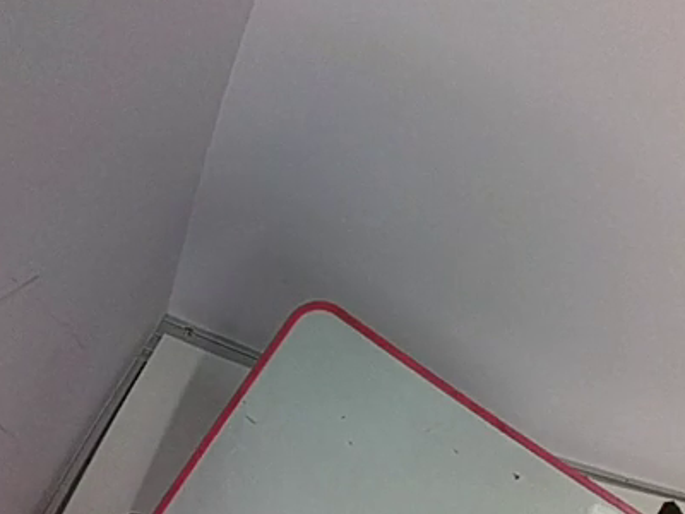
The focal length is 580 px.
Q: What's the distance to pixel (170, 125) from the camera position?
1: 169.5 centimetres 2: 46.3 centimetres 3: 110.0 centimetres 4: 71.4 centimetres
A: 2
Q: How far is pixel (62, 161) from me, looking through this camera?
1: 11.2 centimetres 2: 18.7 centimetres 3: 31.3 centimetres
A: 3
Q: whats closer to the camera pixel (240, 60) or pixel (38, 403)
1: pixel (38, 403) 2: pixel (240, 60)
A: 1
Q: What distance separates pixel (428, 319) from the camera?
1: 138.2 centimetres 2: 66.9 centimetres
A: 2
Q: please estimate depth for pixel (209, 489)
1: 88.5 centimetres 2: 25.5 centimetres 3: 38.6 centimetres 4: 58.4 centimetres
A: 3
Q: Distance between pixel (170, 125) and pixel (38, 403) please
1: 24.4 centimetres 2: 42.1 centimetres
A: 1
